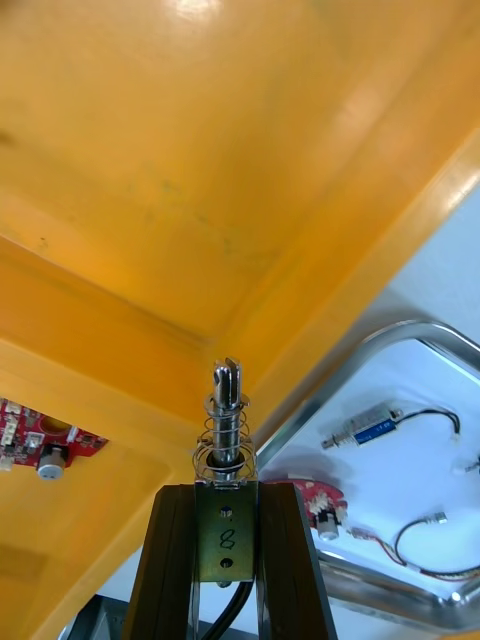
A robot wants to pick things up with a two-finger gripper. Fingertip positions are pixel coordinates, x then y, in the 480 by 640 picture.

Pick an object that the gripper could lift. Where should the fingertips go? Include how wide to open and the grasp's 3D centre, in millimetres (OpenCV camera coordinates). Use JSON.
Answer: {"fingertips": [[357, 400], [368, 444]], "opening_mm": 45, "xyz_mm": [92, 79, 273]}

